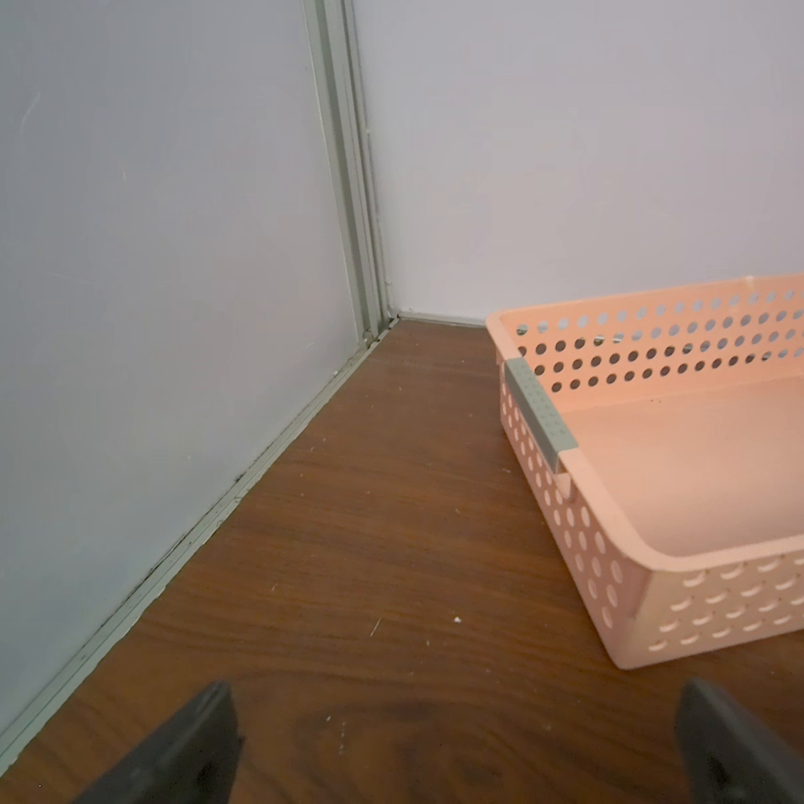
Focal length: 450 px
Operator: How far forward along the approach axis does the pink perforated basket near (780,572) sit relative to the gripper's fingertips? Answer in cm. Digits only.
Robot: 7.1
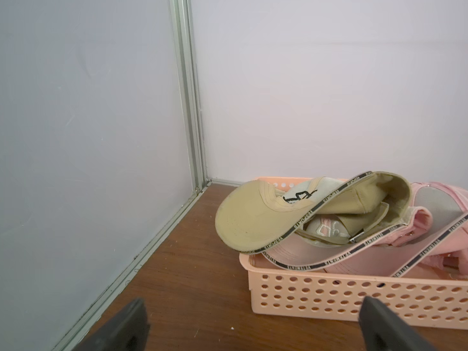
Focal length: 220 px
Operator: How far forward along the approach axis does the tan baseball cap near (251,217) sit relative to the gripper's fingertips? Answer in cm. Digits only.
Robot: 16.5
